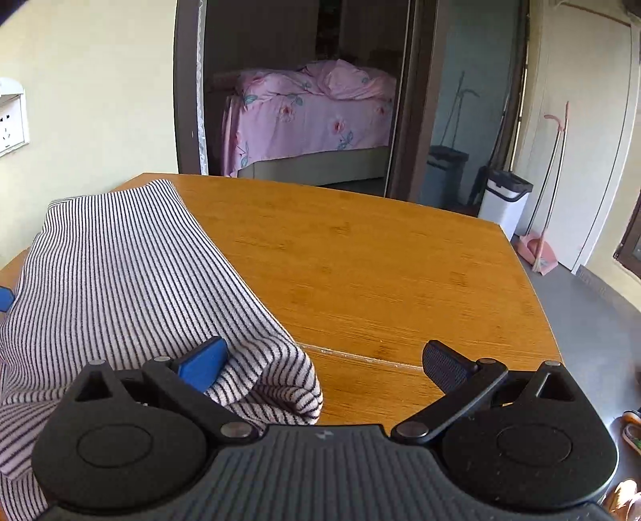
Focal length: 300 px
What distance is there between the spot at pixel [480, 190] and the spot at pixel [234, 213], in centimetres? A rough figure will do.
Approximately 171 centimetres.
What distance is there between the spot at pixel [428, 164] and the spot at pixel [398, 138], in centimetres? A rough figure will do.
Approximately 41 centimetres.
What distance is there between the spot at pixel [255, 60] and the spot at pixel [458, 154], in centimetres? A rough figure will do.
Approximately 234 centimetres.
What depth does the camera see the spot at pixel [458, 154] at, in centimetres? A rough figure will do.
Approximately 139 centimetres.
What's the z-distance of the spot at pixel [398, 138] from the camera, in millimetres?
Approximately 988 millimetres.
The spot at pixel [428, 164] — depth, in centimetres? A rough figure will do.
Approximately 132 centimetres.
